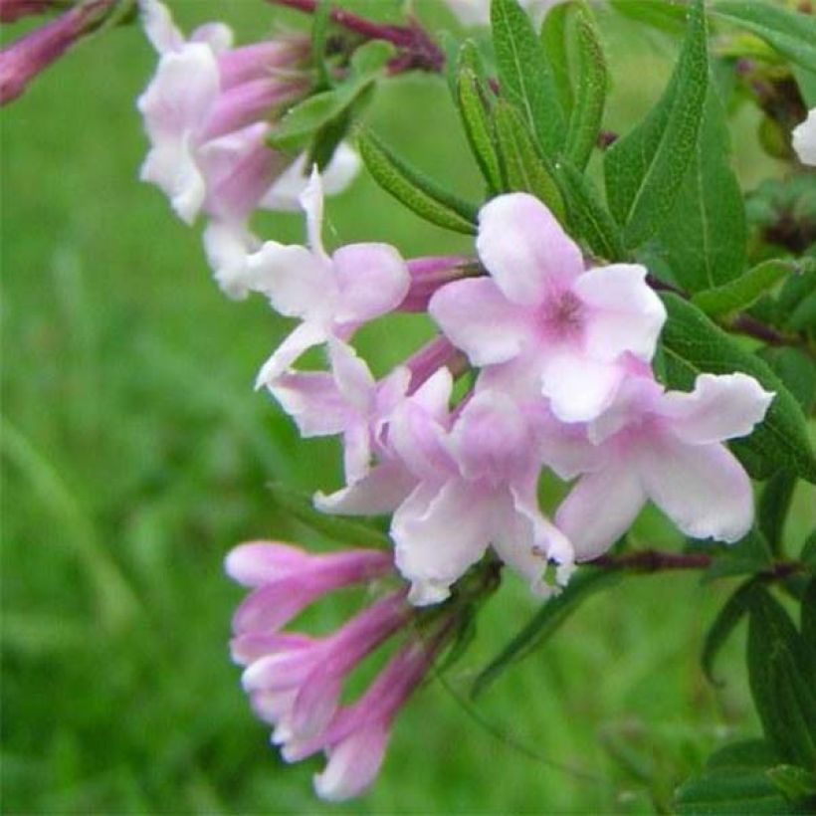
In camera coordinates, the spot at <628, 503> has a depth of 19.8 cm.
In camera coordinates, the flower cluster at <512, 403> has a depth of 19.2 cm.
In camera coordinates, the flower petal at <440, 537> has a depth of 19.8 cm.
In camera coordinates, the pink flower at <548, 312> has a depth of 19.4 cm.
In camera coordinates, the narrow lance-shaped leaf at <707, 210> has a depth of 22.6 cm.
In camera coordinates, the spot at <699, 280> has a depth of 22.5 cm.
